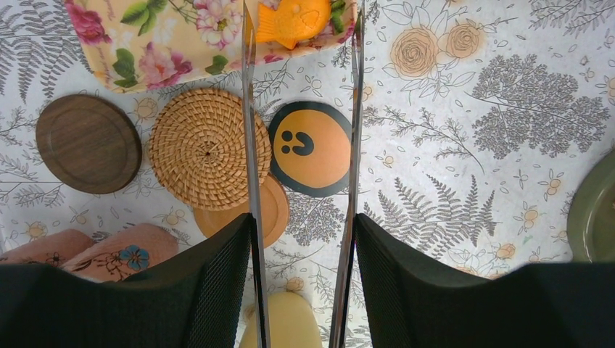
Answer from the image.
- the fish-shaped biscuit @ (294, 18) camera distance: 9 in
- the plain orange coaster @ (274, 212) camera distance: 12 in
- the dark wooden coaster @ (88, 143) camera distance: 11 in
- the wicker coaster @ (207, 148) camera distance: 11 in
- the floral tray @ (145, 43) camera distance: 10 in
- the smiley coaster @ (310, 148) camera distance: 11 in
